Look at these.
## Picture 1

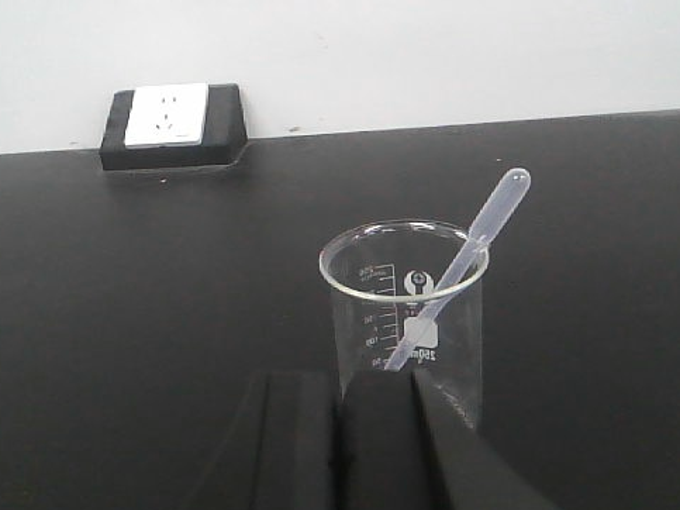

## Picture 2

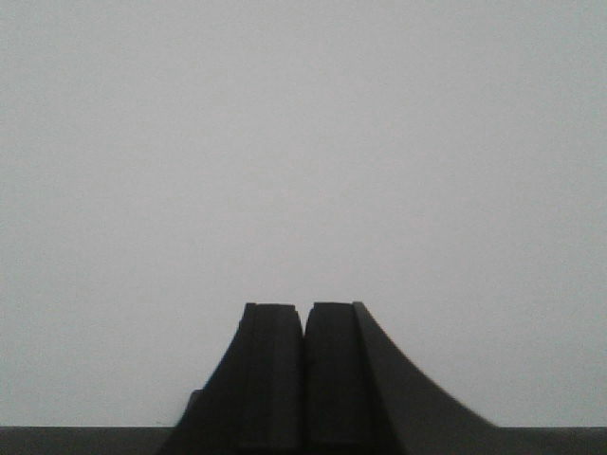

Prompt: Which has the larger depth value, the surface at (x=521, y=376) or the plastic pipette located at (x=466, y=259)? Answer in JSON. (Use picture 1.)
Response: {"answer": "surface at (x=521, y=376)"}

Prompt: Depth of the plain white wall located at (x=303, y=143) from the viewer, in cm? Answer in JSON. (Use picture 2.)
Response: {"answer_cm": 81.5}

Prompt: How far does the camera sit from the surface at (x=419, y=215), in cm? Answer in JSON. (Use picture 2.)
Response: {"answer_cm": 79.4}

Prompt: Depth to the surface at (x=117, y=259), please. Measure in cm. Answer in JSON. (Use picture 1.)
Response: {"answer_cm": 55.3}

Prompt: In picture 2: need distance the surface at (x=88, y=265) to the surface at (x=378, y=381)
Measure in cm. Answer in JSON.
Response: {"answer_cm": 89.3}

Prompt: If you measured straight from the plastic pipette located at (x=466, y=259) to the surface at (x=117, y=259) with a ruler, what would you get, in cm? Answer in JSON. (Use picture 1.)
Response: {"answer_cm": 33.3}

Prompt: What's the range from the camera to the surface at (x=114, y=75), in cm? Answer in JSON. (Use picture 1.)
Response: {"answer_cm": 80.7}

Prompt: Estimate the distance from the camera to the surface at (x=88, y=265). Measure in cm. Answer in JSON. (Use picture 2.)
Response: {"answer_cm": 87.1}

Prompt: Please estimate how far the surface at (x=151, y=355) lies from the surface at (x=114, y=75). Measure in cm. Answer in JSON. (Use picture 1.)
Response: {"answer_cm": 49.3}

